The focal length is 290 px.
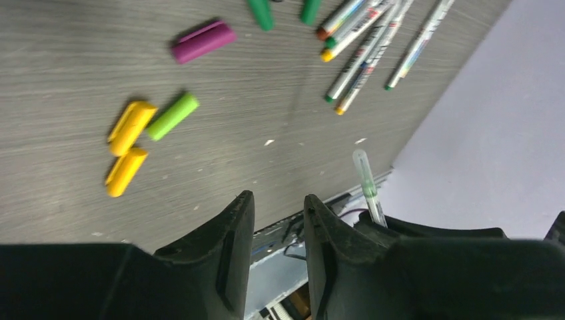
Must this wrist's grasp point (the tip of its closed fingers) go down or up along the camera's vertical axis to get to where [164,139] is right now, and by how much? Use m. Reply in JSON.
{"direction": "up", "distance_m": 0.035}

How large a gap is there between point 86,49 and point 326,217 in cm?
15.1

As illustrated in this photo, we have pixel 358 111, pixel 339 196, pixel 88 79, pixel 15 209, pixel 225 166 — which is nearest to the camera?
pixel 88 79

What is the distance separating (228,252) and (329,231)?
3.1cm

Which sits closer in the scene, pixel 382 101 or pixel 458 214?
pixel 382 101

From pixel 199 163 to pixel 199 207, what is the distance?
0.069m

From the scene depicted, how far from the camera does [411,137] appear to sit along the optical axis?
712 millimetres

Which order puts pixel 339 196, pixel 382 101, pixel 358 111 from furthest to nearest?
pixel 339 196 → pixel 382 101 → pixel 358 111

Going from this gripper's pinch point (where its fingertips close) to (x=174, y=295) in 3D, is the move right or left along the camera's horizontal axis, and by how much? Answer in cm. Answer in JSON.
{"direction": "left", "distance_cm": 1.6}

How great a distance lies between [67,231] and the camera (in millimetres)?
221

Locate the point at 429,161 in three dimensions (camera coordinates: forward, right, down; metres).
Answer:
(0.714, 0.366, 0.000)

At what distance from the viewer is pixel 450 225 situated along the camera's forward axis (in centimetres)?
71.5

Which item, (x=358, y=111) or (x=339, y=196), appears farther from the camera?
(x=339, y=196)

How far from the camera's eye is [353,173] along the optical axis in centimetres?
59.1

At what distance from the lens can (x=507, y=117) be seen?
584 mm

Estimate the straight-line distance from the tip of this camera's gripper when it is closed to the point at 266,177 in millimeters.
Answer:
221

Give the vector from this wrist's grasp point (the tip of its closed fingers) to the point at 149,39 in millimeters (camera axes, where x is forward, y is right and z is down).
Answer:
(17, -75, -90)

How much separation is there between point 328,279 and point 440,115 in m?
0.714

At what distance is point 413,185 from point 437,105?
0.213 m

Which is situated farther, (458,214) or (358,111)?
(458,214)

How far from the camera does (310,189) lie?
1.639ft

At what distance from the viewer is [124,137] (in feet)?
0.618

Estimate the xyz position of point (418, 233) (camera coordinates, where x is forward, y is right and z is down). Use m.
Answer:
(0.261, 0.124, 0.065)

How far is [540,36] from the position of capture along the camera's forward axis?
1.718 feet

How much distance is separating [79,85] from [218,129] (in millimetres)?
113

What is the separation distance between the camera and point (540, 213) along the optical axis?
1.913ft

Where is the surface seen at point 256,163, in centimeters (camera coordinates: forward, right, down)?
(33.2, -2.9, 0.1)
